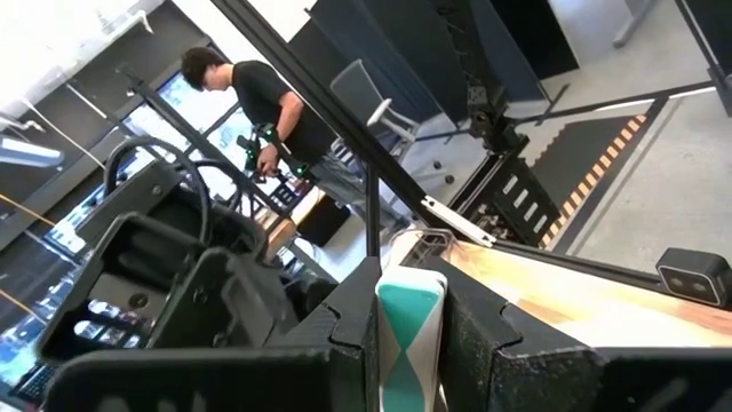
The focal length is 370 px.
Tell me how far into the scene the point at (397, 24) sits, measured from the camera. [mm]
3174
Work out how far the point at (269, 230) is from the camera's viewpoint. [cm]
202.7
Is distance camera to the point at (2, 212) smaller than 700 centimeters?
Yes
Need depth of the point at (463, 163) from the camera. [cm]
298.2
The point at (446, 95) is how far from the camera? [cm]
345.4
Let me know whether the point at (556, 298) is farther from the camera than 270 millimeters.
Yes
